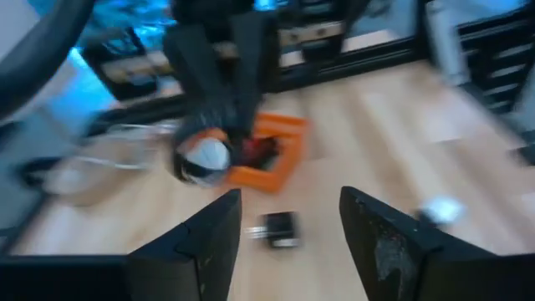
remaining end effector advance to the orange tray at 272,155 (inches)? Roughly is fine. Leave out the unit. 11
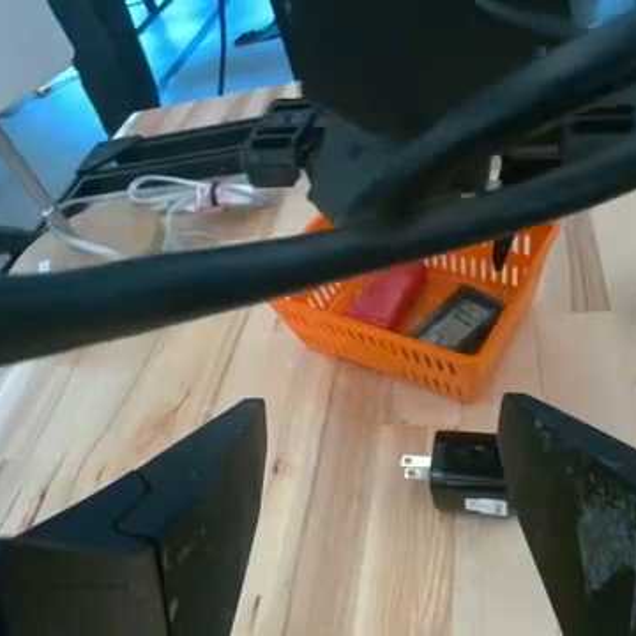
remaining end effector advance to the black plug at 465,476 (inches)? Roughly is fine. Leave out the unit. 5
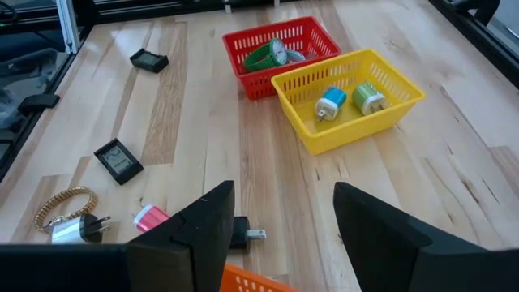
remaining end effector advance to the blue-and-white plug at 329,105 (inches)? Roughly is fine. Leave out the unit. 10
